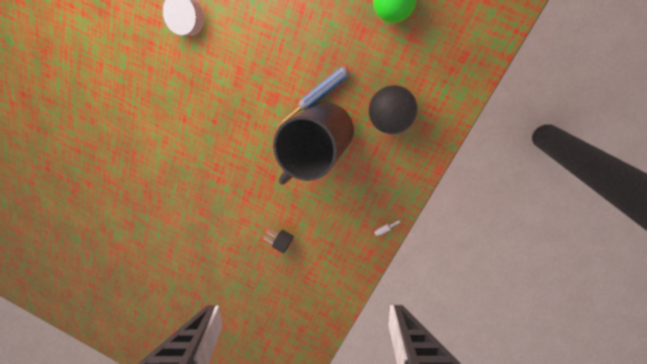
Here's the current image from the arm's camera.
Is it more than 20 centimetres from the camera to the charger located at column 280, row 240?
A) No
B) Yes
B)
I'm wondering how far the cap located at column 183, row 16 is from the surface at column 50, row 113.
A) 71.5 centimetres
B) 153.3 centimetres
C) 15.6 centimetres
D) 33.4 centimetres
D)
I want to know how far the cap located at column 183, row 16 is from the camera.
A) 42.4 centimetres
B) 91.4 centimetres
A)
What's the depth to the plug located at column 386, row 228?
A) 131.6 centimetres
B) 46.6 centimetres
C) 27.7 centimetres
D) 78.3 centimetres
B)
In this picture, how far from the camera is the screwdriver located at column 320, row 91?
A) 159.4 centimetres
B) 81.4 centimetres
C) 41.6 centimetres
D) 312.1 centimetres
C)
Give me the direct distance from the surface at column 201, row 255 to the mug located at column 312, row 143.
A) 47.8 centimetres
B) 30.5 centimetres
B)
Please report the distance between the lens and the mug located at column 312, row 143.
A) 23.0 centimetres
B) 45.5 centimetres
B)
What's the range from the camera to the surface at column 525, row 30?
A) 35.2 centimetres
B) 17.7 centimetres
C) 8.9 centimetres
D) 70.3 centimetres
A)
